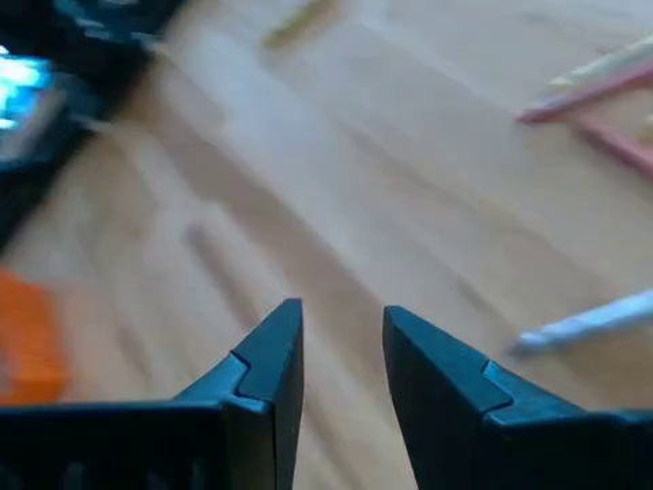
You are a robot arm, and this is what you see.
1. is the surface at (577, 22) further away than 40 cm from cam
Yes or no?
no
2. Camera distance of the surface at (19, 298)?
The camera is 0.412 m from the surface at (19, 298).
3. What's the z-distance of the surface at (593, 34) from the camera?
Looks like 0.252 m.
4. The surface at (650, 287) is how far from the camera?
It's 0.209 m away.
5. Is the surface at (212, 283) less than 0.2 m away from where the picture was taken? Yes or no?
no
